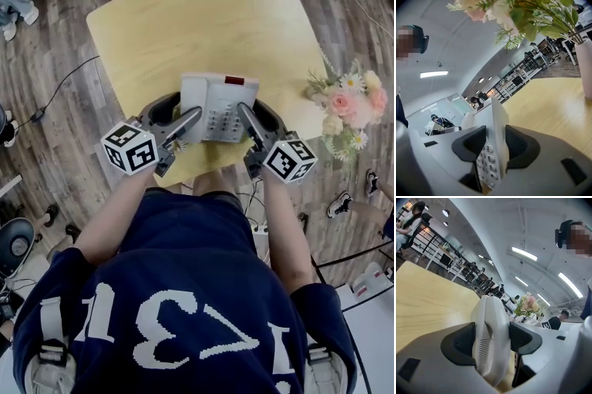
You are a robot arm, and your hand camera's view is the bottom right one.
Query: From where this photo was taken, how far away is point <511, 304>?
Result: It's about 217.9 centimeters away.
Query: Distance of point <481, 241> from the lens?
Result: About 214.9 centimeters from the camera.
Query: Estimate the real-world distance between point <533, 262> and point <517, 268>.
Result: My estimate is 164.9 centimeters.
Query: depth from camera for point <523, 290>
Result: 502.2 centimeters from the camera.
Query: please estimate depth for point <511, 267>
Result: Depth: 477.3 centimeters.
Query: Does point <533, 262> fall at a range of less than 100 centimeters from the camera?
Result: No
